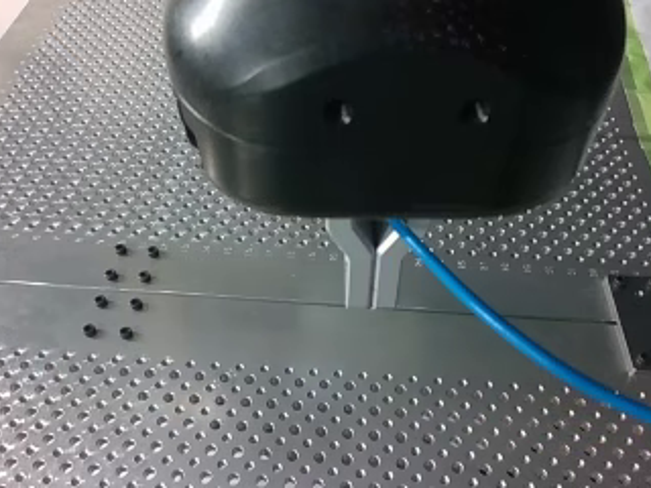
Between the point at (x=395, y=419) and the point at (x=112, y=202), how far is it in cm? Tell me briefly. 35.2 centimeters
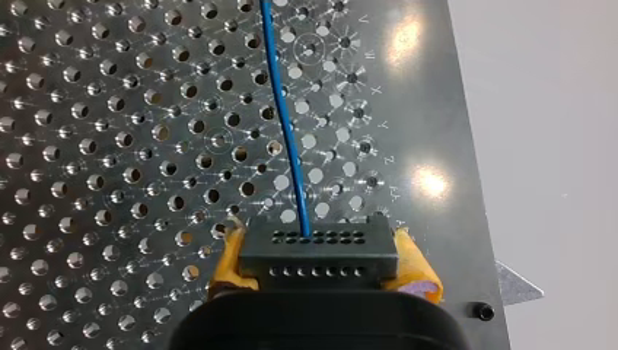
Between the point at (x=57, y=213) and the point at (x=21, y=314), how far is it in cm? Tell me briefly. 6.0 centimeters
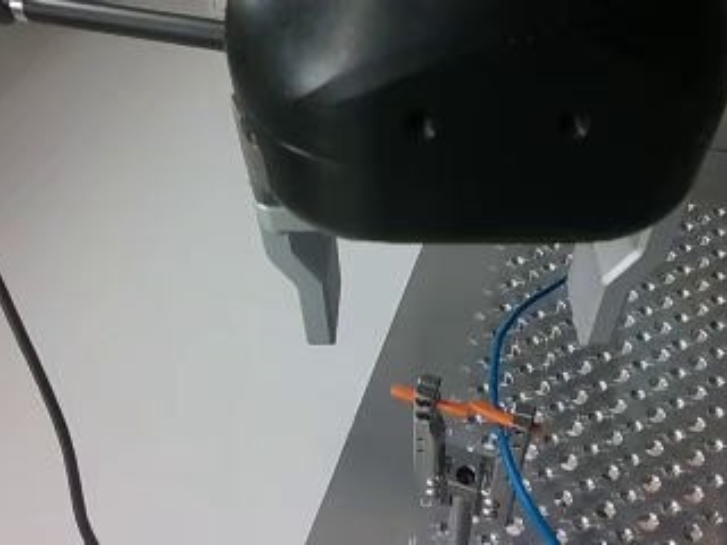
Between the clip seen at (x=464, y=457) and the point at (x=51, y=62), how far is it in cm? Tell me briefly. 199.6 centimeters
